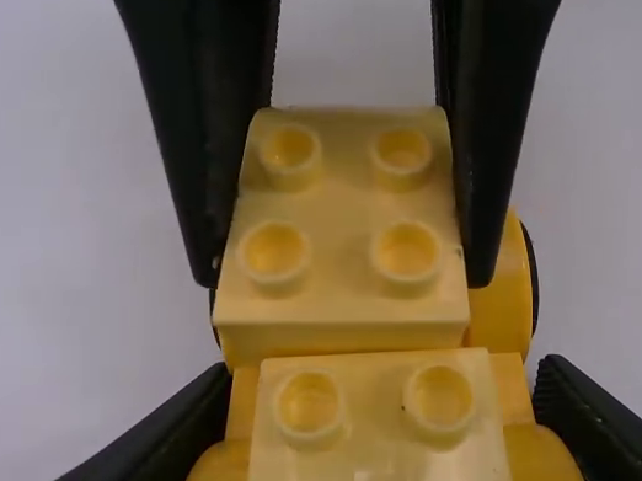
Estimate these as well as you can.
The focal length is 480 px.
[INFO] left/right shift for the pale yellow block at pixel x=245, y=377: left 2cm
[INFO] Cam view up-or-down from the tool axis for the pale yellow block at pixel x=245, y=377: up
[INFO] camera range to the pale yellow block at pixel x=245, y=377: 7cm
